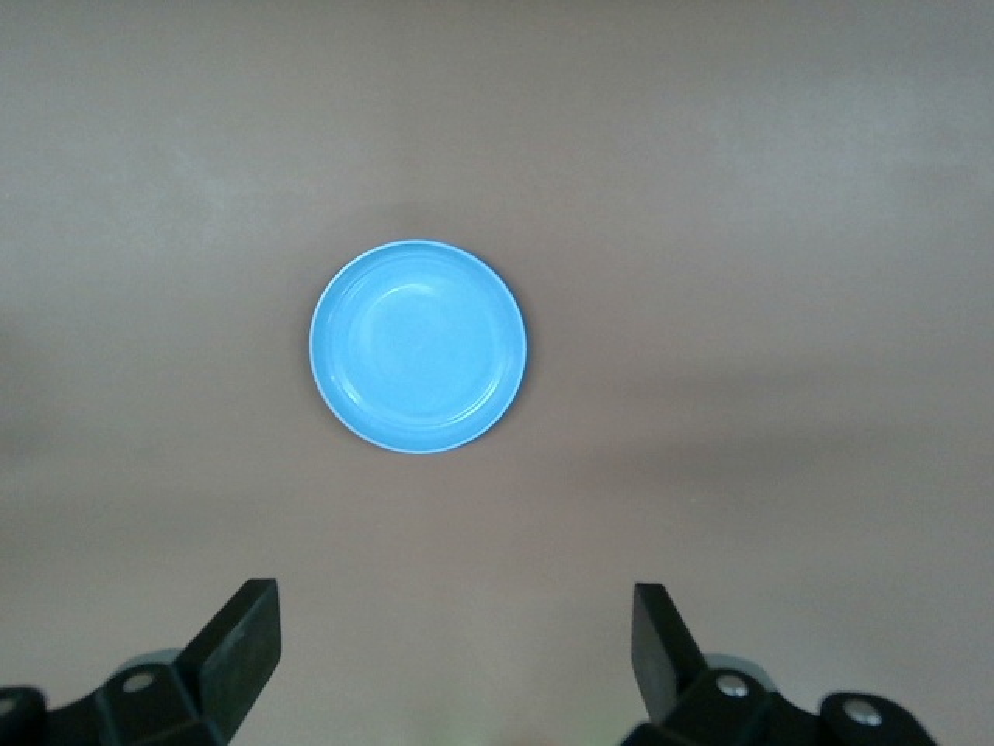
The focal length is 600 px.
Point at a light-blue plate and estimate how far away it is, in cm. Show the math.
Position in the image: (420, 348)
Edges: (309, 346), (525, 346)
Size in the image = 525 - 309 = 216 px
True size ~ 20.0 cm
Depth = focal length * true size / size in the image = 600 * 20.0 / 216 = 55.6 cm
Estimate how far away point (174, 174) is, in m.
0.541
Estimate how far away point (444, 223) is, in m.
0.558
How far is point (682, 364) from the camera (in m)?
0.592
